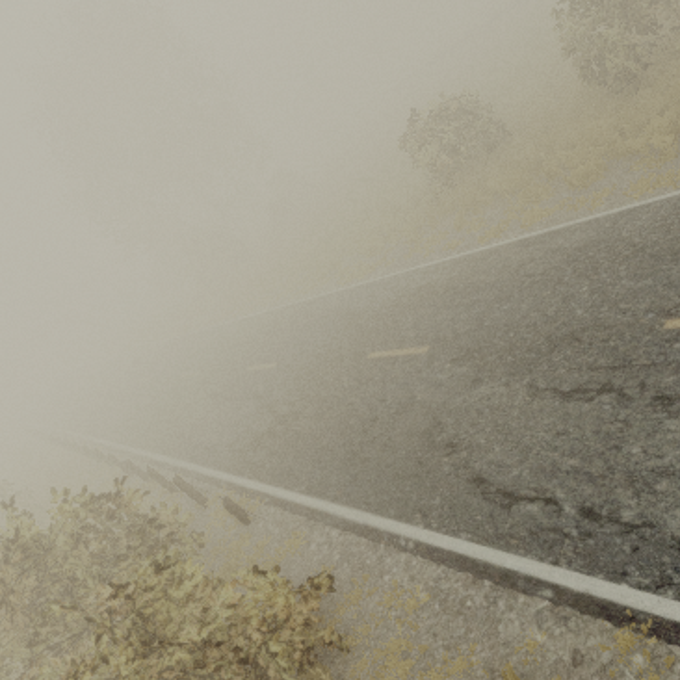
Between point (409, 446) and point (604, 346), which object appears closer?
point (604, 346)

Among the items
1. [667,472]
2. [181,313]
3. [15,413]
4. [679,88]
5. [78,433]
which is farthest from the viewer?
[15,413]

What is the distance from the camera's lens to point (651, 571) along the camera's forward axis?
5.39 m

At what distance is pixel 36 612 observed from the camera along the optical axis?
10.2 meters

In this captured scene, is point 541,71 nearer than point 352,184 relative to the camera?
Yes

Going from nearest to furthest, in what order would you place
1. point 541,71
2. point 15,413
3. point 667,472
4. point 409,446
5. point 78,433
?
point 667,472 → point 409,446 → point 541,71 → point 78,433 → point 15,413

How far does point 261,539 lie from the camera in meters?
11.7

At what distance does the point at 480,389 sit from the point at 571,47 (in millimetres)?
11648

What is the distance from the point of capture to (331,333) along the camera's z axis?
16989 millimetres

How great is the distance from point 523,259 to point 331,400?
17.2 feet

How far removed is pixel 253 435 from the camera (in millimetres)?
15427

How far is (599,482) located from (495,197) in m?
12.0

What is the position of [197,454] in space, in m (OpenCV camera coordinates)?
(-3.87, 3.19, 17.56)

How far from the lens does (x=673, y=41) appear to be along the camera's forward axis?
14.9m

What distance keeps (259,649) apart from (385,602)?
1.74 metres

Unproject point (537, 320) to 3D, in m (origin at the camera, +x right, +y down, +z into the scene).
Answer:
(3.41, -0.34, 9.81)

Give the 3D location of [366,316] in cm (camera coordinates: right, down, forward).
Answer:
(79, -64, 1602)

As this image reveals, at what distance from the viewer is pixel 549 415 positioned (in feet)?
25.9

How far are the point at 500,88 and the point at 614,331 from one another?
2066cm

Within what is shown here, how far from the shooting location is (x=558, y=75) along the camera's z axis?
69.6 ft

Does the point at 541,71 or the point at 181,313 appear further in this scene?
the point at 181,313
